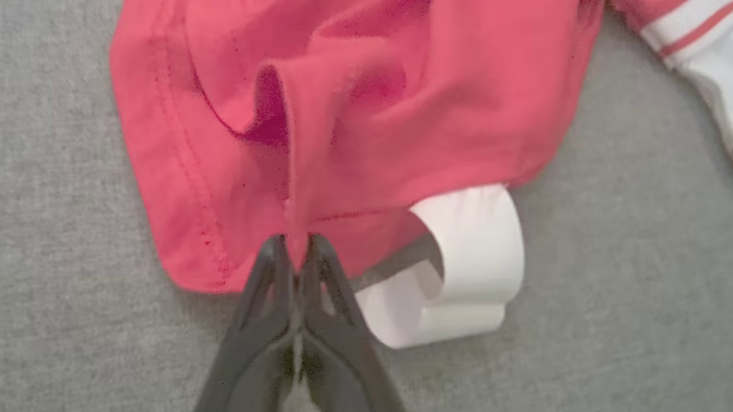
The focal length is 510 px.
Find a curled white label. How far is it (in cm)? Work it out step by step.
Pixel: (462, 267)
Edges: (382, 279), (523, 251)
Apparent size = √((523 - 382)² + (279 - 251)²) = 144 px
True size ≈ 3.3 cm
Depth = focal length × true size / apparent size = 510 × 3.3 / 144 = 11.7 cm
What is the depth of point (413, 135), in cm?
12.4
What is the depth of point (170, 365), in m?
0.115
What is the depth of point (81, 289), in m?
0.117
